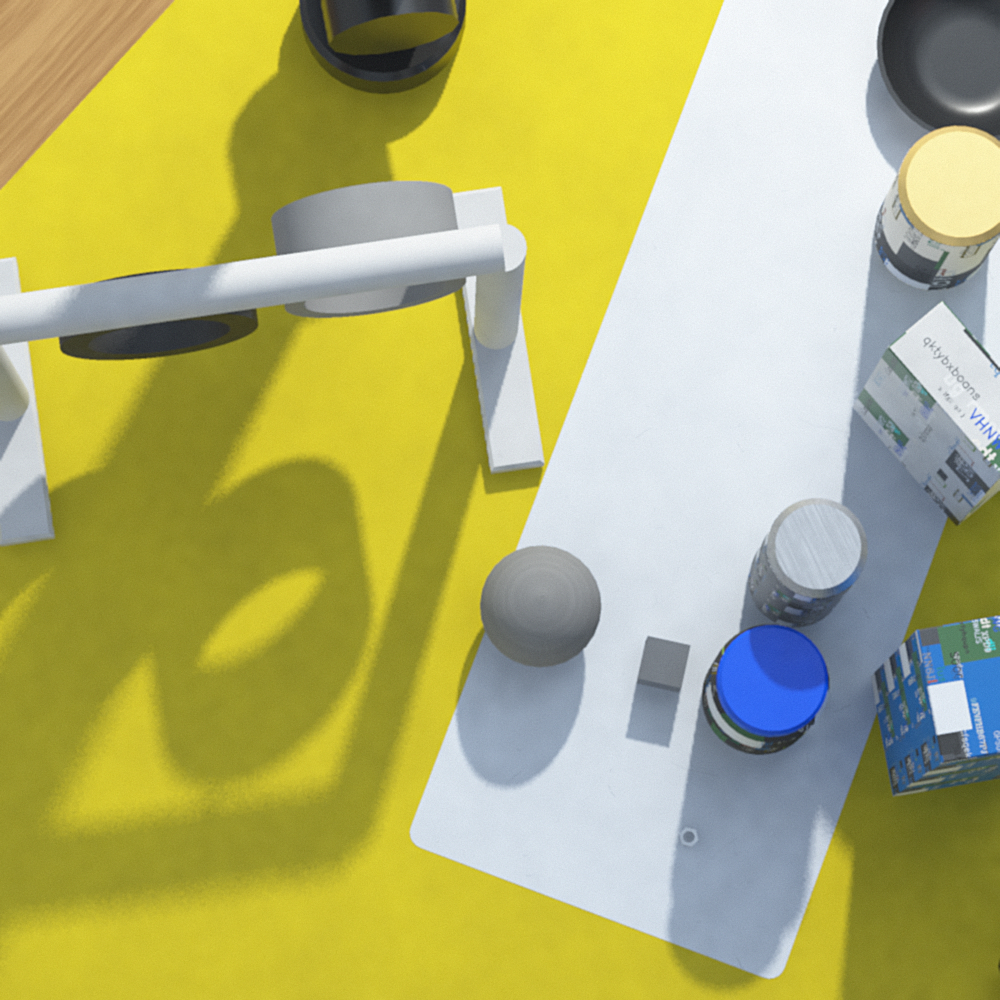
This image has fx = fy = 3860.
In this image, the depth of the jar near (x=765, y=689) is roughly 204 cm.
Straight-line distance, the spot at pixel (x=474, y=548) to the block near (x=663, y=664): 13 cm.
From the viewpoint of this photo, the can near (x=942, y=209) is 206 cm away.
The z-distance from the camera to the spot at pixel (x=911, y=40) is 220 cm.
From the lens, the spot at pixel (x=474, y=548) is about 215 cm away.
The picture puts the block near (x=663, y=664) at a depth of 212 cm.
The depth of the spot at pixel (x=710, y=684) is 207 cm.
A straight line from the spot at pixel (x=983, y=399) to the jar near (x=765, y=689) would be 19 cm long.
